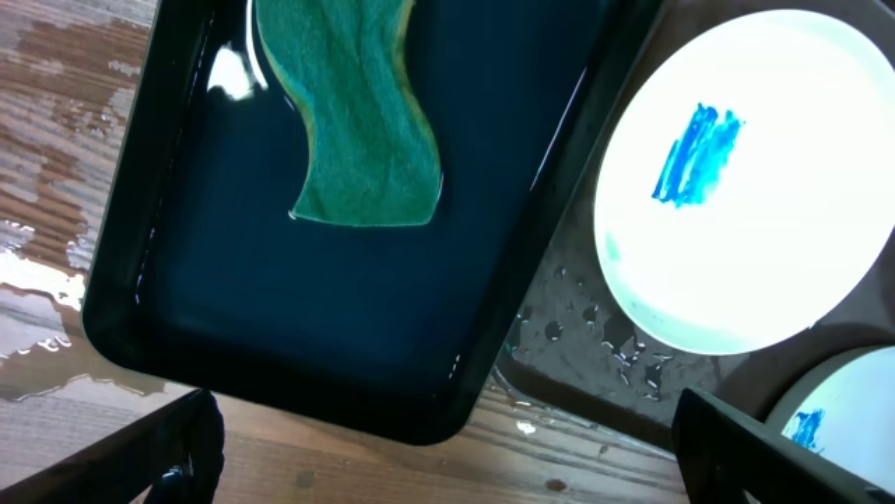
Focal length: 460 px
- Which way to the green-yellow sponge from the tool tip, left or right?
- Left
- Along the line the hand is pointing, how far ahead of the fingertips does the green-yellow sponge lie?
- 13.7 cm
